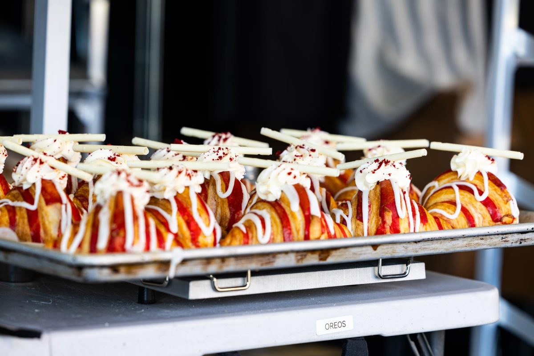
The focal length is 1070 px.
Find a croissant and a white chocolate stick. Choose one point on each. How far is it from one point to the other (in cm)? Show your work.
Croissant: at (285, 220), depth ≈ 111.3 cm
White chocolate stick: at (293, 165), depth ≈ 113.3 cm
Difference across the image ≈ 5.8 cm
Depth difference = 113.3 - 111.3 = 2.0 cm
Distance = sqrt(difference across the image^2 + depth difference^2) = sqrt(5.8^2 + 2.0^2) = 6.1 cm
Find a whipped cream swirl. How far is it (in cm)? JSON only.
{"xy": [382, 174], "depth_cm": 118.5}
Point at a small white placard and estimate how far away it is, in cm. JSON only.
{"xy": [334, 325], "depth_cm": 112.9}
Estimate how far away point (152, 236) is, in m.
1.035
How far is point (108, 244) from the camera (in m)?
1.013
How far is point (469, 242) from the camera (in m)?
1.171
